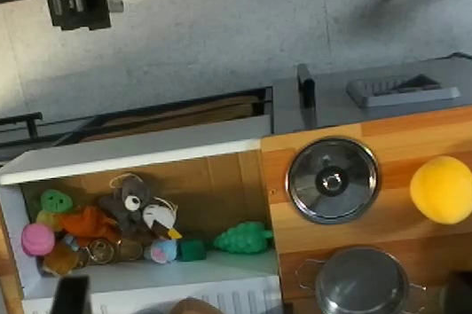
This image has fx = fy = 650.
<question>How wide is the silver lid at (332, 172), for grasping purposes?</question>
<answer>About 0.101 m, judging by the image.</answer>
